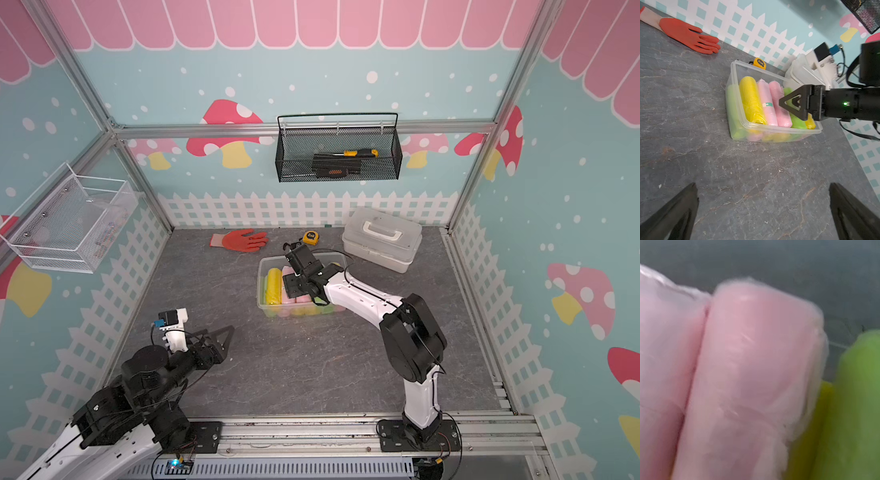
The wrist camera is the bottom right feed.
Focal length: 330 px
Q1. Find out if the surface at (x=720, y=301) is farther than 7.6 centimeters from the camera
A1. yes

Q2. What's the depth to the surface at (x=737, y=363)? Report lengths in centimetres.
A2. roughly 12.9 centimeters

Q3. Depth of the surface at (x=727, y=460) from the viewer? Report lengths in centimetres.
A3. roughly 12.2 centimeters

